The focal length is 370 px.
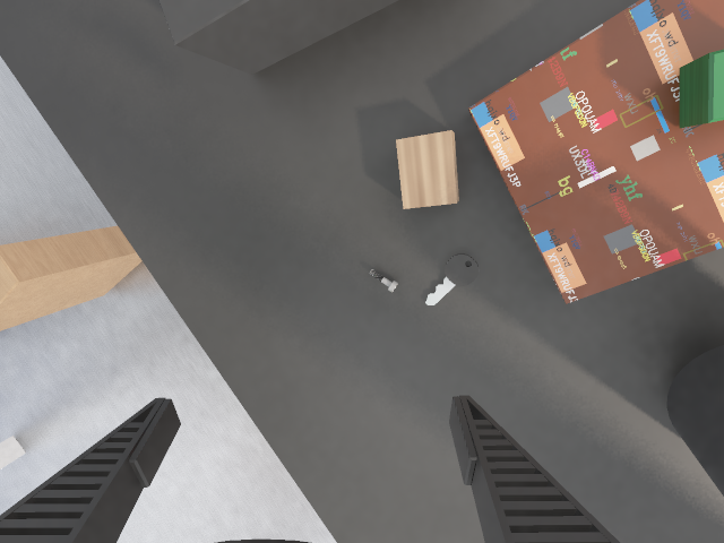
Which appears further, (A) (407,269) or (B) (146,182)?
(B) (146,182)

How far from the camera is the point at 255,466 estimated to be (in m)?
1.49

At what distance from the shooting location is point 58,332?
165.1 cm

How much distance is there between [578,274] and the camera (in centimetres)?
19.6

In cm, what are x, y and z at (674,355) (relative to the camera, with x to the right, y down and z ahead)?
(17.8, 4.8, 20.8)

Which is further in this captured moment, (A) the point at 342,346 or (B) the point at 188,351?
(B) the point at 188,351

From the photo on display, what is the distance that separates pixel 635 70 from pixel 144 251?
35.0 cm

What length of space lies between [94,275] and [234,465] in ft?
3.04

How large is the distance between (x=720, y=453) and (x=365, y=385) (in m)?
0.20

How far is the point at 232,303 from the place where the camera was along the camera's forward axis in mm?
297

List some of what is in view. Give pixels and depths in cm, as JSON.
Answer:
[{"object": "key", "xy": [455, 276], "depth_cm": 23.2}, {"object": "book", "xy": [613, 148], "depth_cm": 17.6}, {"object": "bolt", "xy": [385, 281], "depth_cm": 24.5}, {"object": "block", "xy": [428, 170], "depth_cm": 20.4}]

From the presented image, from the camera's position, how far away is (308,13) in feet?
0.62

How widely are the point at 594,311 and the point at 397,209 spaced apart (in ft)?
0.43

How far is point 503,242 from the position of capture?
220mm

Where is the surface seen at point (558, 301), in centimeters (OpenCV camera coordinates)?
(11.8, 1.8, 22.0)

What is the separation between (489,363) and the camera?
244 millimetres

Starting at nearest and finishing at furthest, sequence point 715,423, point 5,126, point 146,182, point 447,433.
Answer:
point 715,423 < point 447,433 < point 146,182 < point 5,126

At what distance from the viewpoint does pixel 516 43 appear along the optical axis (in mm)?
192
